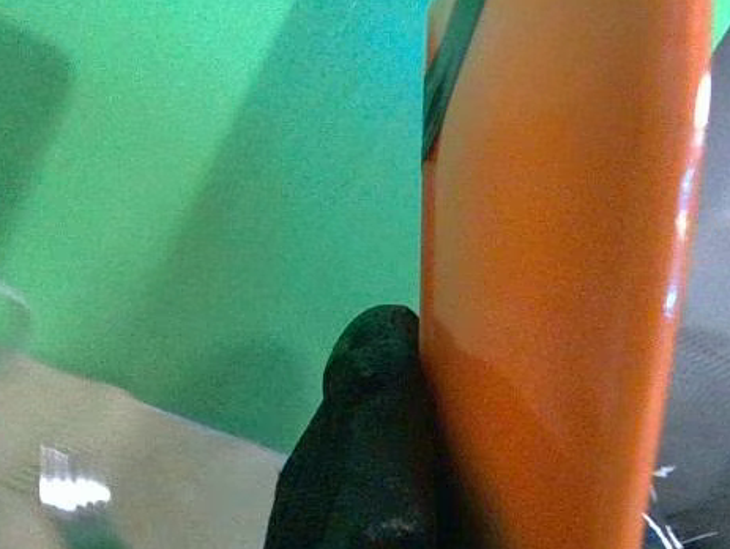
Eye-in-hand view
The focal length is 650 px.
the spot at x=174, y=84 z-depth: 0.36 meters
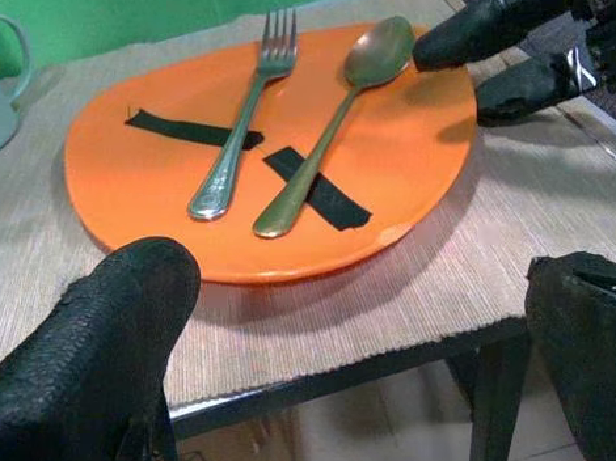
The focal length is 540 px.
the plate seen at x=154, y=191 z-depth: 0.27 meters
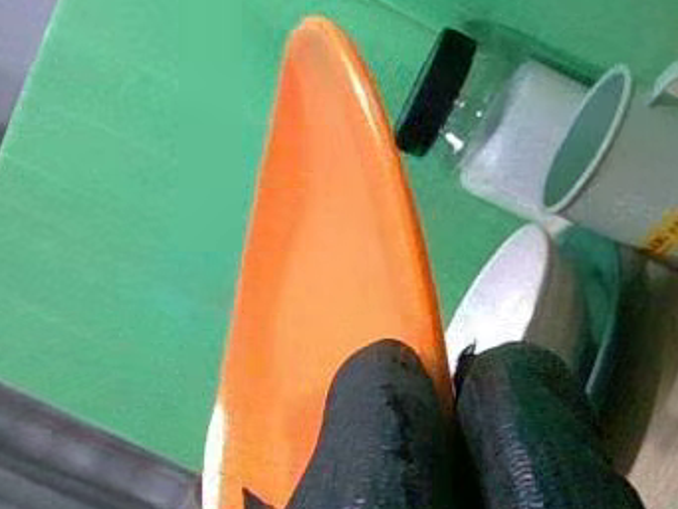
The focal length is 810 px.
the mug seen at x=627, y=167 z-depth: 0.37 meters
